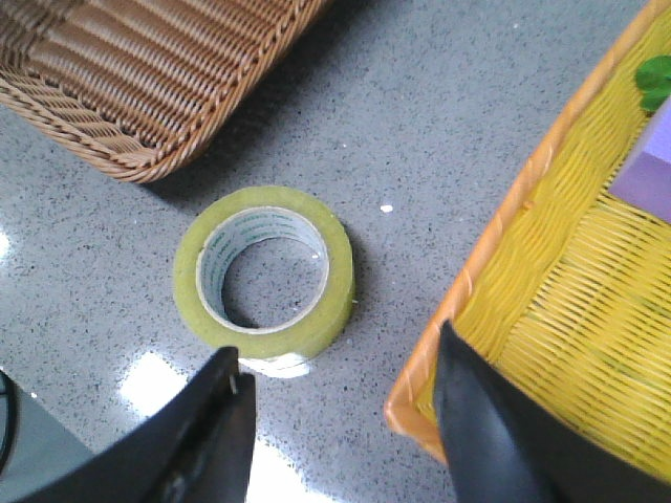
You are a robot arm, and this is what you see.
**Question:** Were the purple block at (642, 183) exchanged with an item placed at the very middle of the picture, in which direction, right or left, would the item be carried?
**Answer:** Right

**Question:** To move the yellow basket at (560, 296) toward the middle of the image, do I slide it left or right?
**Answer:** Left

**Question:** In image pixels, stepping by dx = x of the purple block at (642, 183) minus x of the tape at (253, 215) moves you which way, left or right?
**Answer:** Right

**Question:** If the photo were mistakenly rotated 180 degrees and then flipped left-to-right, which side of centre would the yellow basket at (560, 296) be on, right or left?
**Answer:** Right

